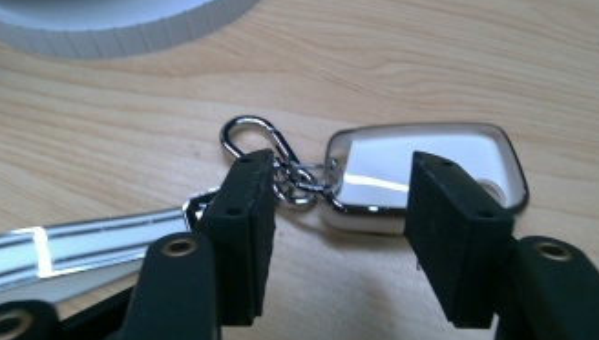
[request] Depth to the counter at (x=563, y=61), please. Roughly is fine. Say it as you would aloud.
[reply] eighteen centimetres
[request] Say how much deeper pixel (x=172, y=46) sits than the keychain at (x=384, y=161). Roughly is fine. Say it as you would aloud.
[reply] five centimetres
[request] Depth check: is pixel (x=234, y=6) in front of pixel (x=66, y=304) from the camera's point of view?
[reply] nope
[request] Which one is more distant from the lens: pixel (x=126, y=50) or pixel (x=21, y=214)?
[reply] pixel (x=126, y=50)
[request] Find the distance between pixel (x=362, y=134) and the camera. Roughly is fine. Say it as you would aloud.
[reply] fourteen centimetres
[request] What is the depth value of pixel (x=170, y=33)? Roughly is fine. Say it as you would aloud.
[reply] eighteen centimetres
[request] Find the real distance, not the image one, between the keychain at (x=384, y=161) and the counter at (x=563, y=61). Roughly is fine. Say it as you would aloud.
[reply] twelve centimetres
